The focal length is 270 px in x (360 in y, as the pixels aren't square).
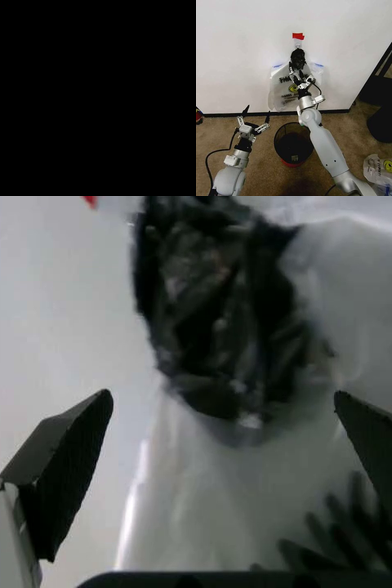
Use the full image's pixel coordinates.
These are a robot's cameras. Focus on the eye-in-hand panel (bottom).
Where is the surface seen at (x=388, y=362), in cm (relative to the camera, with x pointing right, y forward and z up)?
(7.7, 10.5, 0.9)

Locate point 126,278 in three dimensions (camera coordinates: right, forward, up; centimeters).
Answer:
(-5.0, 19.2, 6.2)

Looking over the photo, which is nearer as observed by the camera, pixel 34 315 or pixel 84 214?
pixel 84 214

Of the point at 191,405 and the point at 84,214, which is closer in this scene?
the point at 191,405

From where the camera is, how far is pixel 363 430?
97 mm

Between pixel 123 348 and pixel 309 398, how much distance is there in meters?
0.143

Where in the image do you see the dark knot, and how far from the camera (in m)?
[220, 310], 0.120 m

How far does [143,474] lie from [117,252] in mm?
136

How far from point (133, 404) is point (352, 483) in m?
0.158

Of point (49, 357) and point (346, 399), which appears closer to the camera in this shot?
point (346, 399)

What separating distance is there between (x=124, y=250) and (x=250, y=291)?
0.112 metres

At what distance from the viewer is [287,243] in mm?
112

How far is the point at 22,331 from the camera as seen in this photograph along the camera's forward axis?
0.860 feet

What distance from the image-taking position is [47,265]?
0.225m

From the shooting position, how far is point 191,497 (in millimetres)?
149

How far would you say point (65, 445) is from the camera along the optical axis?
0.083 meters

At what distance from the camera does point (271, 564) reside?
13.8 centimetres

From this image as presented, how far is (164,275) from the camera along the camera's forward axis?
0.139 metres
